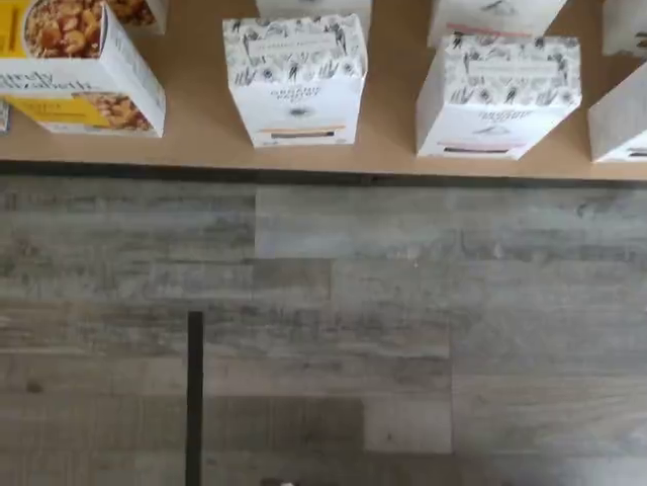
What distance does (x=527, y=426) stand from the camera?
0.743m

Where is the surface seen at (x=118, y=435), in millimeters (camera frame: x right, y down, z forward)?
(-259, 220, 744)

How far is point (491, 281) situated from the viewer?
76.8 centimetres

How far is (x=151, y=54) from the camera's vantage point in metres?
0.731

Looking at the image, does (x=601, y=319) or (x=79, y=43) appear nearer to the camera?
(x=79, y=43)

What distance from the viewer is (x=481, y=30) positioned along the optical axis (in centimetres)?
67.0

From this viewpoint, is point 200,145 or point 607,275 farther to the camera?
point 607,275

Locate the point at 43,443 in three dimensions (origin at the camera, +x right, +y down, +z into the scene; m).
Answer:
(-0.349, 0.229, 0.743)

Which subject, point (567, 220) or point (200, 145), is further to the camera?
point (567, 220)

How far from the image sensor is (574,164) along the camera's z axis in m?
0.717

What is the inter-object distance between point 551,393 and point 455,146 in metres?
0.328

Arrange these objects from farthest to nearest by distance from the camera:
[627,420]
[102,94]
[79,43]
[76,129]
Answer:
[627,420]
[76,129]
[102,94]
[79,43]

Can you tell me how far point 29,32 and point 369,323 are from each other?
1.556ft

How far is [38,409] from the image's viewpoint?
74.8cm

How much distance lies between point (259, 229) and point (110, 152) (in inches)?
7.75

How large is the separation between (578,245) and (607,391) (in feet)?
0.595

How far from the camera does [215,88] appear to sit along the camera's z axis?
2.384 ft

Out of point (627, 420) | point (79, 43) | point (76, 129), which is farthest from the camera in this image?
point (627, 420)

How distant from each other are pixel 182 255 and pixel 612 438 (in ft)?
1.881

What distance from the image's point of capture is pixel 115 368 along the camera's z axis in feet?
2.473

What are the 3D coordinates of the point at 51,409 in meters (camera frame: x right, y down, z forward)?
(-0.342, 0.189, 0.748)

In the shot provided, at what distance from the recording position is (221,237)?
0.776 meters

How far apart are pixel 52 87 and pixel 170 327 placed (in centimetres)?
31.5
